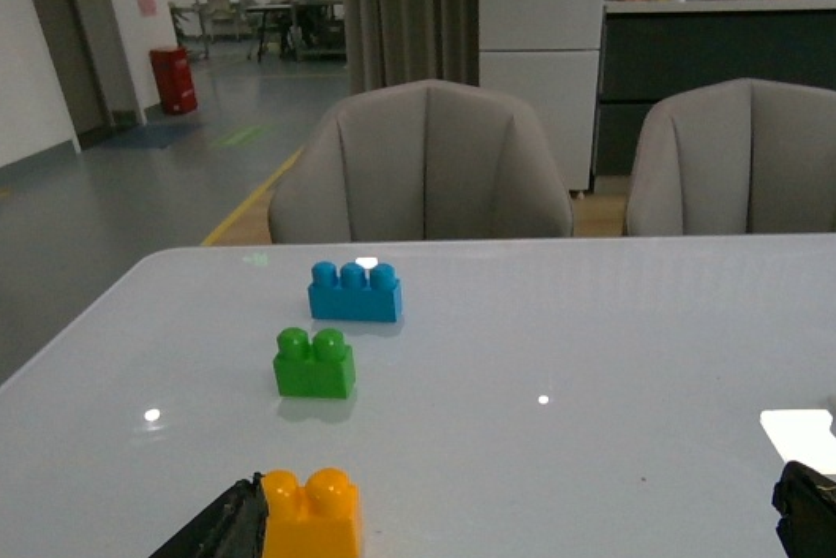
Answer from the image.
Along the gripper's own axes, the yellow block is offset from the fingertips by 3.6 inches left, 8.6 inches down and 7.9 inches forward.
